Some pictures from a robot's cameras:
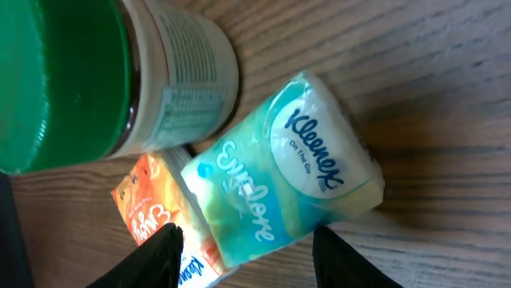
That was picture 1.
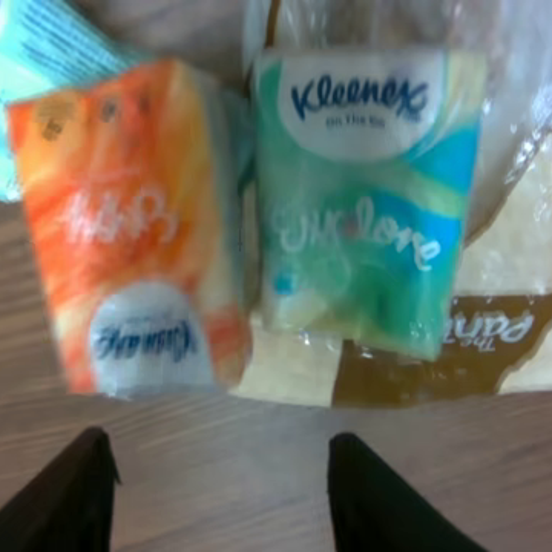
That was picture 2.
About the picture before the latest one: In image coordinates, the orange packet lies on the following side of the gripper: left.
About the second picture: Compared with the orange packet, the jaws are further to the right in the image.
